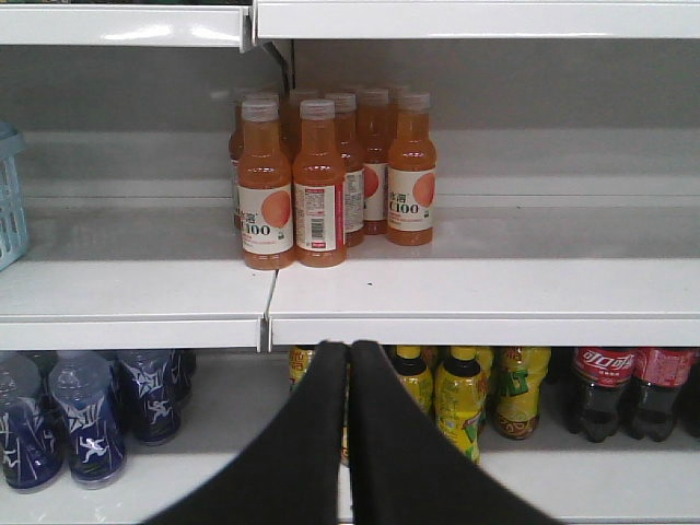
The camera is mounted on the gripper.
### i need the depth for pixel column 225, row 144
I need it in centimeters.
84.3 cm, roughly.

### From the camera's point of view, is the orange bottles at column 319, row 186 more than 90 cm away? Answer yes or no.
no

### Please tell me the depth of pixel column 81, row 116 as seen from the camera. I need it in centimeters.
Roughly 82.3 cm from the viewpoint.

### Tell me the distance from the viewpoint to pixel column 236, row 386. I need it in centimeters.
92.1 cm or so.

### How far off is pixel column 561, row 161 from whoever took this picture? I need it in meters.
That's 0.852 m.

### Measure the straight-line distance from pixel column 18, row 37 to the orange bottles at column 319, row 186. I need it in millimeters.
That's roughly 315 mm.

